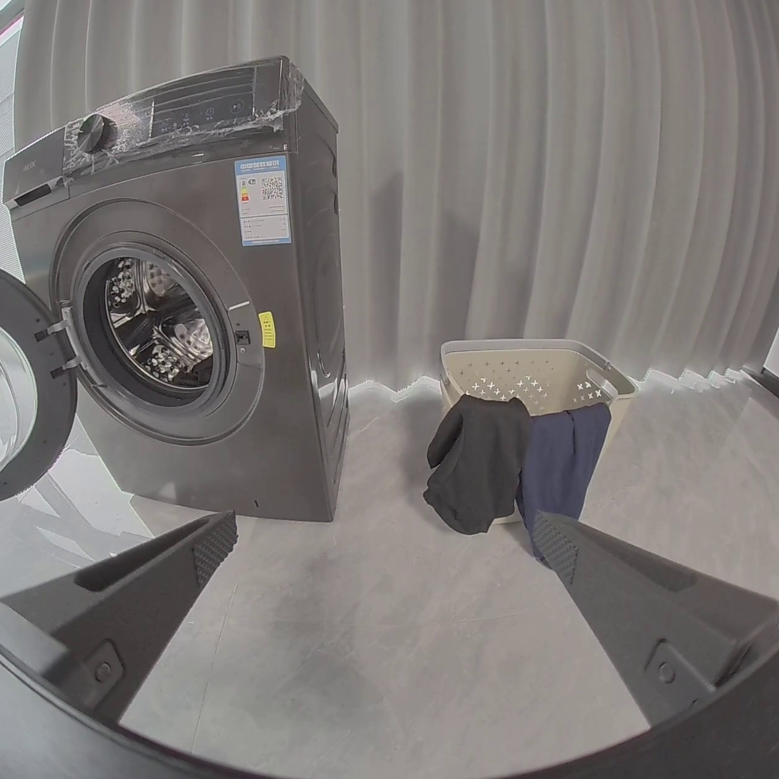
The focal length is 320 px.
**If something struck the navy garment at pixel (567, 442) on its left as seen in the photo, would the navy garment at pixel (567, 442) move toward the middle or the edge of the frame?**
the edge

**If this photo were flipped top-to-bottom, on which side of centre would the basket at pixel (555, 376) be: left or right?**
right

